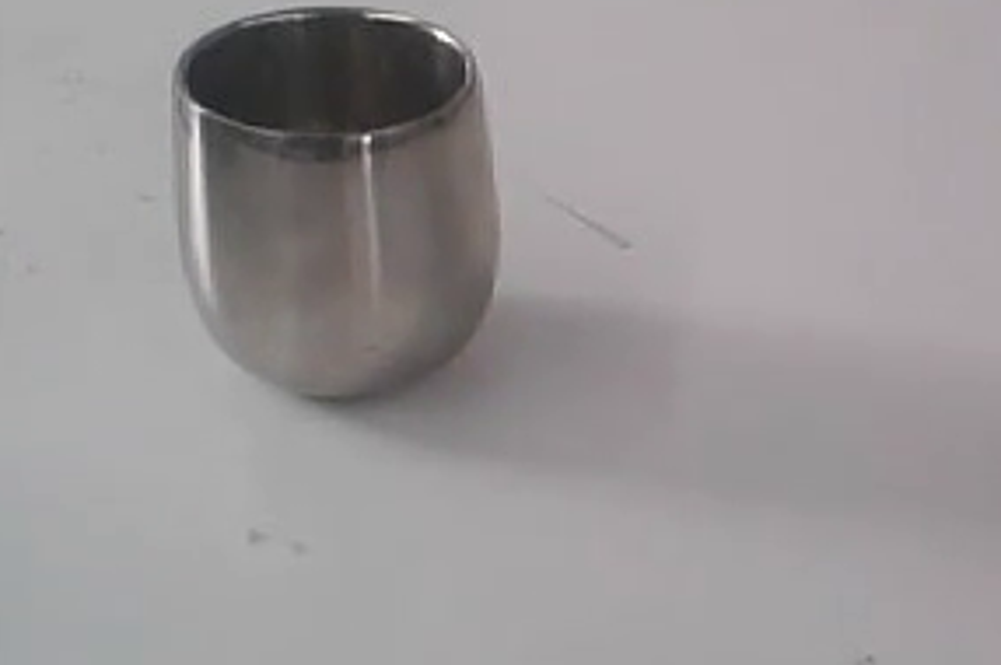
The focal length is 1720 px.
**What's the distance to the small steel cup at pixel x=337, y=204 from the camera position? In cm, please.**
37cm

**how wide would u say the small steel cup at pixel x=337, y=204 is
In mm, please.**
71mm

